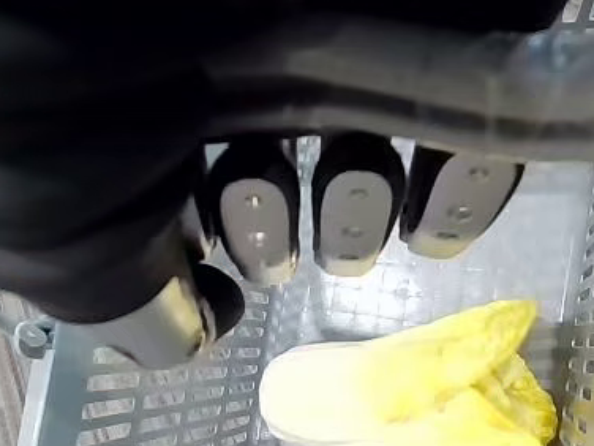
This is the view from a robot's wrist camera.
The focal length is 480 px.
Operator: I need to know if point [158, 266] is closer than 100 millimetres to the camera. True or false?
Robot: True
Operator: Let me know whether point [131, 285] is farther from the camera than 110 millimetres. True or false?
Robot: False
Operator: Tell me how far into the scene point [577, 136] sits, measured from the camera.
Robot: Estimated at 62 millimetres.
Operator: Out of point [324, 255] and point [255, 128], which one is the farther away?
Robot: That's point [324, 255].
Operator: Depth of point [84, 317] from the viewer?
Robot: About 75 millimetres from the camera.
Operator: Give the depth of point [48, 310] relative to the camera.
Robot: About 72 millimetres.
Operator: Compute the norm of the vector from point [131, 285] to point [324, 255].
Robot: Just about 46 millimetres.
